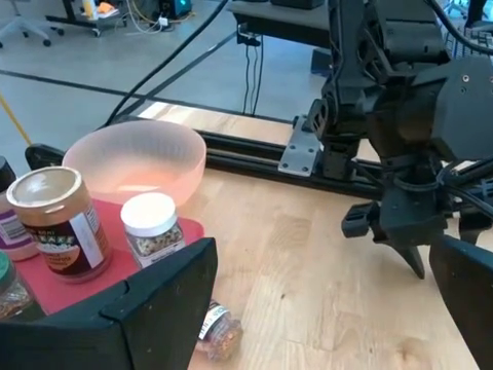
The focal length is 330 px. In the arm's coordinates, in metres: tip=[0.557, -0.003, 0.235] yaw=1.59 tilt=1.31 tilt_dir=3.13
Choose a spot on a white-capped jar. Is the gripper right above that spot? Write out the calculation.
White-capped jar: pixel (149, 215)
Spot straight below the gripper: below the picture
Error right in the picture ≈ -0.120 m
Error up in the picture ≈ 0.140 m
Picture right, in the arm's axes = (cos(yaw), sin(yaw)) = (cos(1.59), sin(1.59)) = (-0.019, 1.000)
Picture up, in the arm's axes = (-sin(yaw), cos(yaw)) = (-1.000, -0.019)
Move = error right × picture right + error up × picture up = -0.120 × (-0.019, 1.000) + 0.140 × (-1.000, -0.019) = (-0.138, -0.123) m
Goal = tip + move = (0.557, -0.003) + (-0.138, -0.123) = (0.419, -0.126) m
Length of the move = √((-0.138)² + (-0.123)²) = 0.185 m
Lined up (within 0.02 m)? 0.185 ≥ 0.02, so no
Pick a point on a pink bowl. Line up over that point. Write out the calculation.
Pink bowl: pixel (138, 157)
Spot straight below the gripper: below the picture
Error right in the picture ≈ -0.217 m
Error up in the picture ≈ 0.343 m
Picture right, in the arm's axes = (cos(yaw), sin(yaw)) = (cos(1.59), sin(1.59)) = (-0.019, 1.000)
Picture up, in the arm's axes = (-sin(yaw), cos(yaw)) = (-1.000, -0.019)
Move = error right × picture right + error up × picture up = -0.217 × (-0.019, 1.000) + 0.343 × (-1.000, -0.019) = (-0.339, -0.224) m
Goal = tip + move = (0.557, -0.003) + (-0.339, -0.224) = (0.218, -0.227) m
Length of the move = √((-0.339)² + (-0.224)²) = 0.406 m
Lined up already (within 0.02 m)? 0.406 ≥ 0.02, so no
